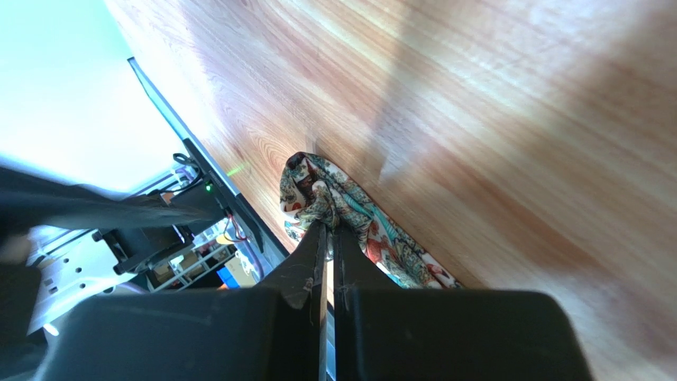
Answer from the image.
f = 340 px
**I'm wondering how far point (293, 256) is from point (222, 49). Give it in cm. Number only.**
12.7

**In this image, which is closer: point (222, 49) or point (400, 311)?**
point (400, 311)

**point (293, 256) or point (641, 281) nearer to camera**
point (641, 281)

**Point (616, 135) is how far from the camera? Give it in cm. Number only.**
5.3

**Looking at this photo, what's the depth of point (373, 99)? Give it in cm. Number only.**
9.7

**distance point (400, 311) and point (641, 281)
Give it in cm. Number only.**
5.9

